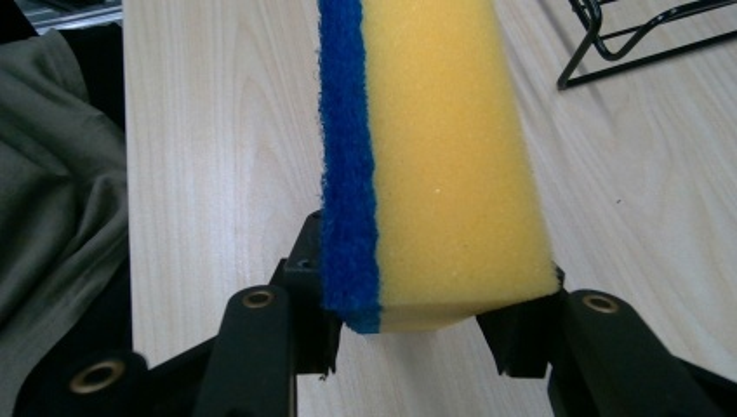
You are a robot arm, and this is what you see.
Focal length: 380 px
(1) Next: the point at [610, 77] or the sponge @ [435, 164], which is closer to the camera? Answer in JSON.
Solution: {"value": "sponge @ [435, 164]"}
(2) Estimate the distance from the camera to the point at [153, 94]. Give it in millimeters. Answer in JSON.
Solution: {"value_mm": 207}
(3) i need the depth for the point at [120, 86]
Give it in millimeters. Answer in JSON.
Solution: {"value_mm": 320}
(4) I'd like the distance from the camera to the point at [637, 270]. Give it in millimeters. Answer in JSON.
Solution: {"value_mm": 161}
